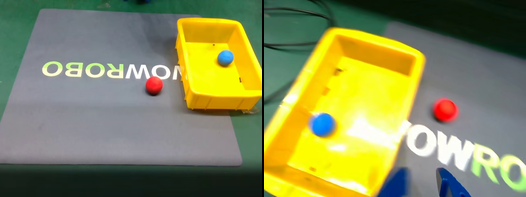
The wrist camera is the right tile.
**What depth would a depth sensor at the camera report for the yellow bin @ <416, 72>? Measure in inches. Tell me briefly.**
The depth is 8.0 inches.

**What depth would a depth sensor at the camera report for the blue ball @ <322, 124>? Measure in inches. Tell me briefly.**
The depth is 7.8 inches.

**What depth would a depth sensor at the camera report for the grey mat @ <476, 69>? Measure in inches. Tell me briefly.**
The depth is 10.1 inches.

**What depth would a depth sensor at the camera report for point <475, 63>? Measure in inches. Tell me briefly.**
The depth is 10.3 inches.

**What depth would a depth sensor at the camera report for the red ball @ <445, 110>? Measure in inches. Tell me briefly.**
The depth is 8.2 inches.

